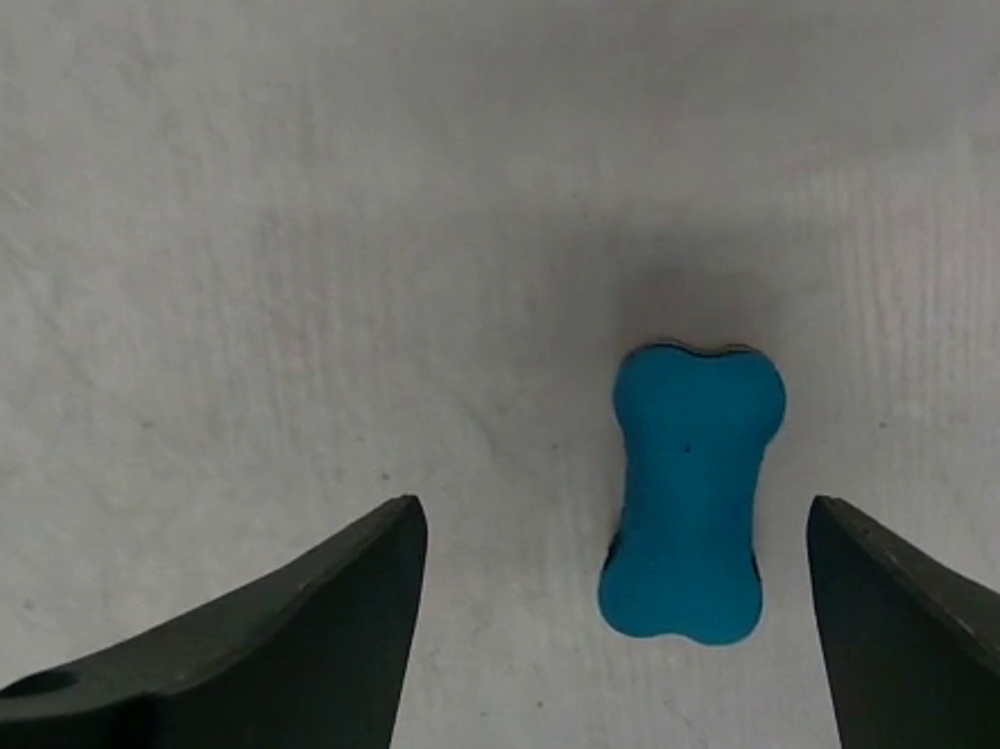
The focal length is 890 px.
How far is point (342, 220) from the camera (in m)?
0.218
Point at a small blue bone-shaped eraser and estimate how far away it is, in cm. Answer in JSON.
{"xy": [700, 412], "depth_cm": 20.0}
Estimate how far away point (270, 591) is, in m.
0.101
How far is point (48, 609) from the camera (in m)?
0.251
